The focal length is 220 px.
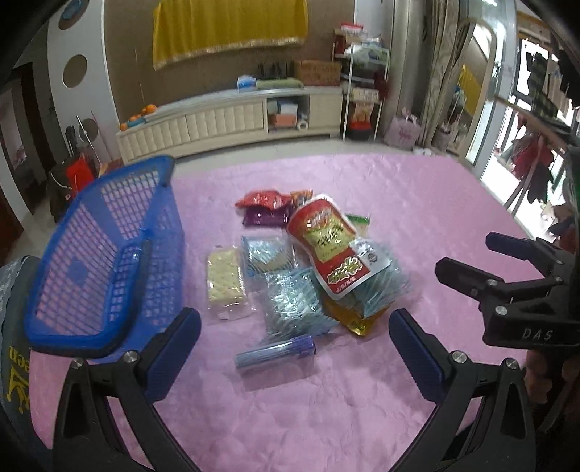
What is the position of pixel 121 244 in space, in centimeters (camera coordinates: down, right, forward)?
(0.1, -27.9, 28.0)

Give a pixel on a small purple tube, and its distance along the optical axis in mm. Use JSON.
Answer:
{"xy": [276, 352], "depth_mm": 173}

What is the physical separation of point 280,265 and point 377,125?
1.657m

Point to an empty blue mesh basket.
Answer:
(105, 251)

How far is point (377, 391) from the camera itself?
16.6 cm

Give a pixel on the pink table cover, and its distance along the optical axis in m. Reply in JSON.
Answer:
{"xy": [326, 392], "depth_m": 0.169}

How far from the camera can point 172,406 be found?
14.8cm

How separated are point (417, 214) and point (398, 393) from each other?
285 millimetres

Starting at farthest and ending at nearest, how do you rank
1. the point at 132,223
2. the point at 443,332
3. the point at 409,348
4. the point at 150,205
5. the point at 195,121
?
the point at 195,121
the point at 132,223
the point at 443,332
the point at 150,205
the point at 409,348

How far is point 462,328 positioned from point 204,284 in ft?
1.054

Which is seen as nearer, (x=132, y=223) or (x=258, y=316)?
(x=258, y=316)

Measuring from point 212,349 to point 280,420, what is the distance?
0.315ft

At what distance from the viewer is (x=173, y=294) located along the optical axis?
0.206 metres

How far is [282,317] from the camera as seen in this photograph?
18.7 centimetres

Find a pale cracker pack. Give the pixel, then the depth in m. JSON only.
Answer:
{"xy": [226, 281], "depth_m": 0.234}

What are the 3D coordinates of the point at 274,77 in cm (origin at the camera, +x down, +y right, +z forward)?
(-121.2, -14.1, 129.5)

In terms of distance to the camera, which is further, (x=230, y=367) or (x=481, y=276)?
(x=230, y=367)

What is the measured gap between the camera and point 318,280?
0.712 ft

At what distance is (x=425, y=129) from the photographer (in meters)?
1.427

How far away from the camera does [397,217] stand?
13.03 inches

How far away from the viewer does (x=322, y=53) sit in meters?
1.242
